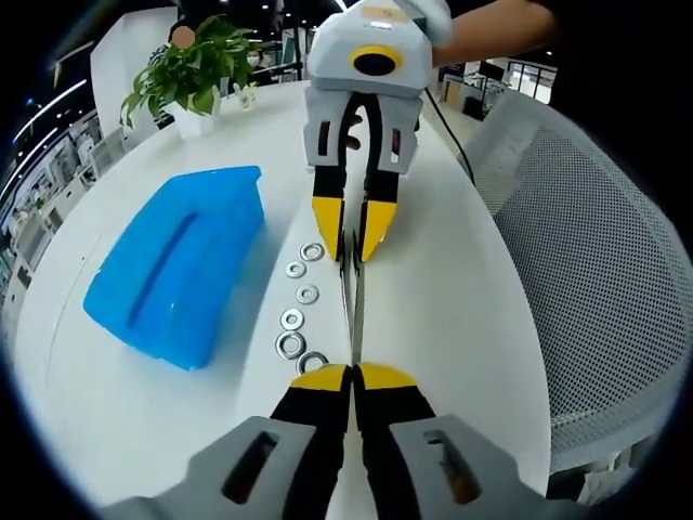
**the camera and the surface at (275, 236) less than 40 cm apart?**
yes

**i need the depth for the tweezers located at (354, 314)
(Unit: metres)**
It's roughly 0.15 m from the lens.

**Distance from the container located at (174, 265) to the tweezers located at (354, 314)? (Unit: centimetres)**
They're about 17 cm apart.

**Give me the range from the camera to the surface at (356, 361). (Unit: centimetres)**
I'd estimate 13 cm.

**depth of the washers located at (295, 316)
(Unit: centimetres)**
The depth is 15 cm.

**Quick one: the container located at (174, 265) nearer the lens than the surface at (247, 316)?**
no

